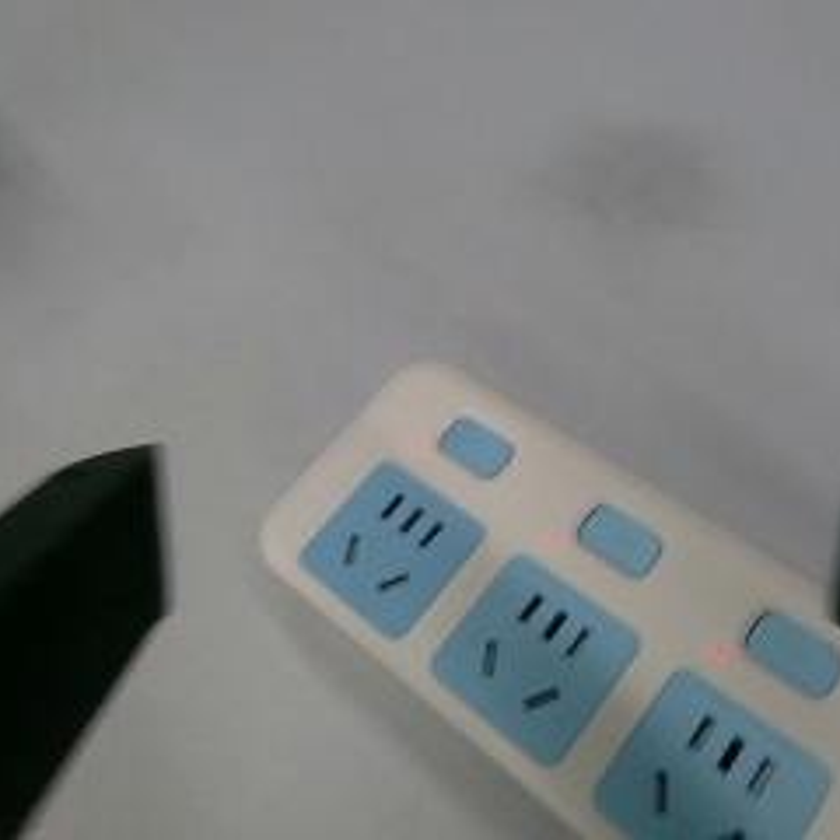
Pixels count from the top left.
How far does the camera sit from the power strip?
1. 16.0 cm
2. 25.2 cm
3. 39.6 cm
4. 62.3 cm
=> 1. 16.0 cm
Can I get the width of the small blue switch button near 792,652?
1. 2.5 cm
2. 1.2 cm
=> 2. 1.2 cm
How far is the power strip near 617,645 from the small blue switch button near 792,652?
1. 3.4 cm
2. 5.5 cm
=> 1. 3.4 cm
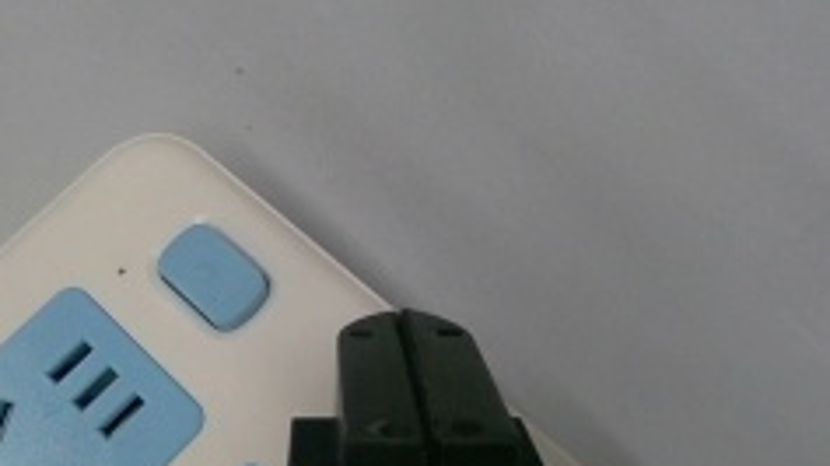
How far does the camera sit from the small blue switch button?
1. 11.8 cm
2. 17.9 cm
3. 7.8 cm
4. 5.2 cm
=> 1. 11.8 cm
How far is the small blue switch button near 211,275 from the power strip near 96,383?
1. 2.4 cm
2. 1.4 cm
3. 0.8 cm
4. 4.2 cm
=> 1. 2.4 cm
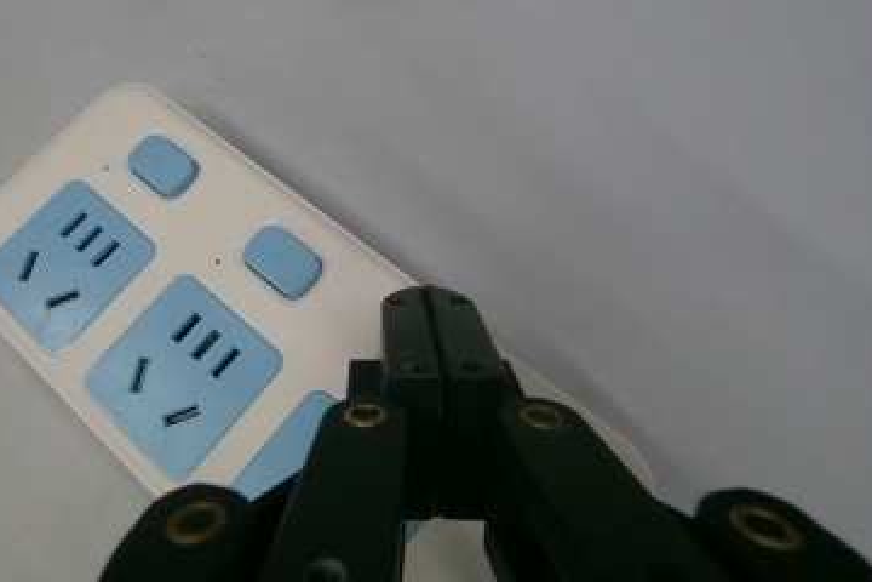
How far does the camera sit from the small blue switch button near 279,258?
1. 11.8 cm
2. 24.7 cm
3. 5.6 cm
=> 1. 11.8 cm
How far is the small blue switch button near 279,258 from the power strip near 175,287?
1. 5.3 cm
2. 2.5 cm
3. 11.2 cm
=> 2. 2.5 cm
